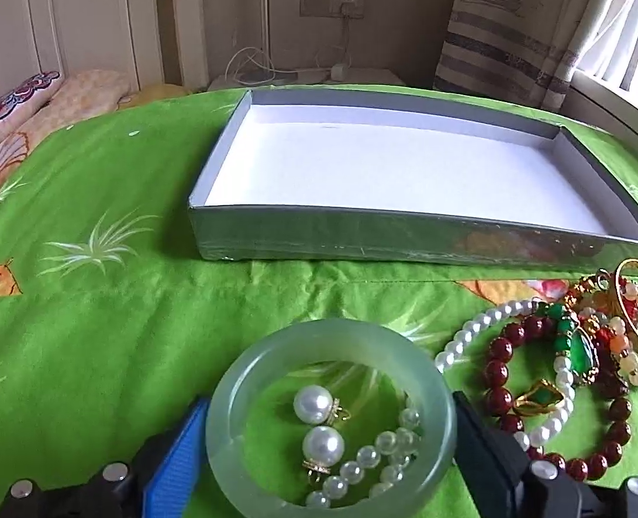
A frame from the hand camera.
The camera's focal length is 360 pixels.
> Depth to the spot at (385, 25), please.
around 874 millimetres
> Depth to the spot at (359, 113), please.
around 283 millimetres
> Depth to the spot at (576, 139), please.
around 254 millimetres
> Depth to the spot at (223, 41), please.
around 852 millimetres
